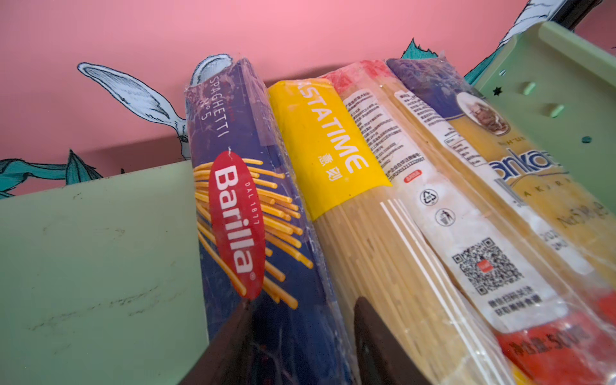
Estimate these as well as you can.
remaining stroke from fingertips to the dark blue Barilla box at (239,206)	3.8 centimetres.
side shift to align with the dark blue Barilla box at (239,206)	Left: 3.2 centimetres.
